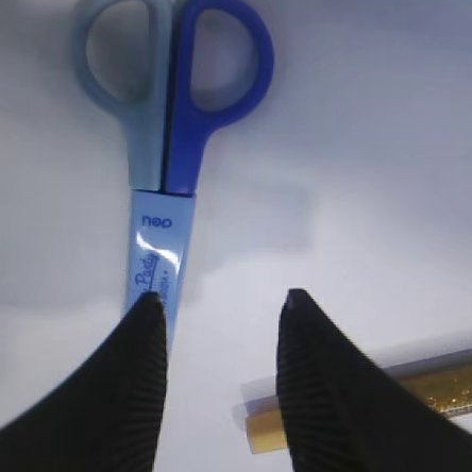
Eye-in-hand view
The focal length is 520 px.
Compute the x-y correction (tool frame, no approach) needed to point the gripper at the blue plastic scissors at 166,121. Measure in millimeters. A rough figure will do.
left 13 mm, then up 32 mm
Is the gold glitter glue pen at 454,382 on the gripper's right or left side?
right
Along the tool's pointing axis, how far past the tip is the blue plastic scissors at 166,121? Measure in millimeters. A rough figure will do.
41 mm
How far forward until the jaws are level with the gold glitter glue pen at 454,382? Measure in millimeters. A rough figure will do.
24 mm
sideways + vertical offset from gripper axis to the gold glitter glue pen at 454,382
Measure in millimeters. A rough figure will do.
right 74 mm, then down 48 mm
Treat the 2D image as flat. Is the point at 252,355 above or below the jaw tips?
below
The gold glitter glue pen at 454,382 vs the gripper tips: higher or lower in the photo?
lower
